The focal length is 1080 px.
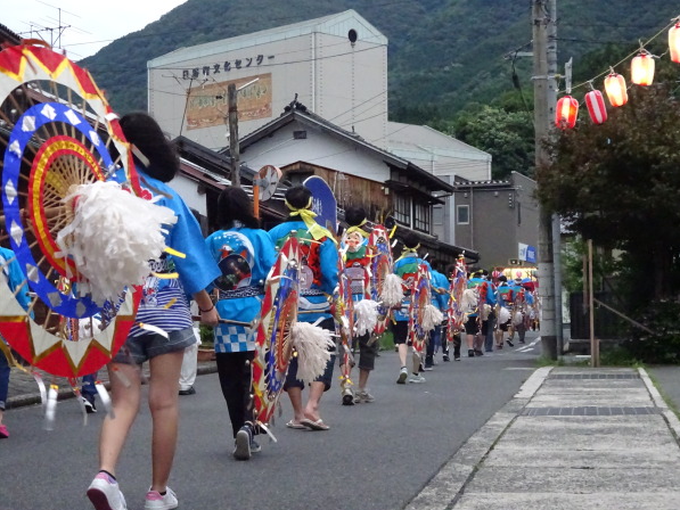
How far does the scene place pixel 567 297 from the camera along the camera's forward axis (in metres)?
22.3

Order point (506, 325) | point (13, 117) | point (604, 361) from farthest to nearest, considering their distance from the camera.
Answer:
1. point (506, 325)
2. point (604, 361)
3. point (13, 117)

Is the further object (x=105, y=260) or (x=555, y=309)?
(x=555, y=309)

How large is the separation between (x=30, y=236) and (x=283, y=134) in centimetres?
3500

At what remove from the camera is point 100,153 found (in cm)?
443

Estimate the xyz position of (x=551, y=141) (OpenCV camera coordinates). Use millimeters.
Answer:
(3636, -1945, 18498)

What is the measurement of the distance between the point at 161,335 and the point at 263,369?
212 centimetres

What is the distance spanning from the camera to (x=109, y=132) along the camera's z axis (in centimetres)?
450

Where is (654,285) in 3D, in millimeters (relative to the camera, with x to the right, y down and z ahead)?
(5295, 508, 18153)

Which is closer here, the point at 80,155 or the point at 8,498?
the point at 80,155

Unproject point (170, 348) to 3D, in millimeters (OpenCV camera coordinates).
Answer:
(-787, 436, 5000)

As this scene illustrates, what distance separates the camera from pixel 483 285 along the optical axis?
23.5 metres

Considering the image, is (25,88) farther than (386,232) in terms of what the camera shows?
No

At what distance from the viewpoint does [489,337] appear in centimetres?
2530

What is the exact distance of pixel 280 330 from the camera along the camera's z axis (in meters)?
7.52

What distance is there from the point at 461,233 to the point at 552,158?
37850 millimetres

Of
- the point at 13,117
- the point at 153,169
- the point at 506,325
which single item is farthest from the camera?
the point at 506,325

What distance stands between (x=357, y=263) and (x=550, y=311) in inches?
299

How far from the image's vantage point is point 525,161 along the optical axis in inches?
2805

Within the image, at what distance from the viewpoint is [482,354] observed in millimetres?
24201

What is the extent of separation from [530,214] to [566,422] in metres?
53.0

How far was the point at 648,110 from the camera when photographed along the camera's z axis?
55.2 feet

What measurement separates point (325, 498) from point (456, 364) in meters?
13.9
